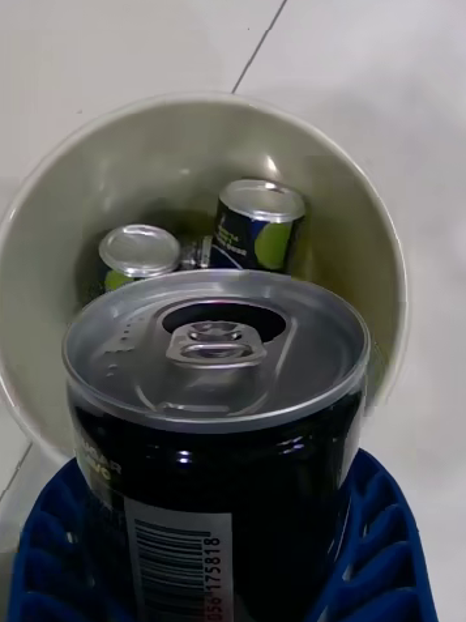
I want to know how far the spot at <110, 16> is from the camera. Answer in millimetres. Roughly is fine. Reply in plain English.
I'd say 523 millimetres.
I want to know how far the spot at <261, 177> is from the camera. Answer in millimetres. Roughly is fine. Reply in plain English.
I'd say 321 millimetres.
I want to know how far the green bin seen at <5, 254> is from the camera. Answer in millimetres. Roughly is fine. Reply in plain English.
I'd say 249 millimetres.
I want to know how far the spot at <12, 59> is from the camera. Answer in millimetres. Roughly is fine. Reply in plain English.
I'd say 514 millimetres.
I want to know how far the spot at <300, 147> is from the camera. Answer in millimetres. Roughly is fine. Reply in plain English.
I'd say 276 millimetres.
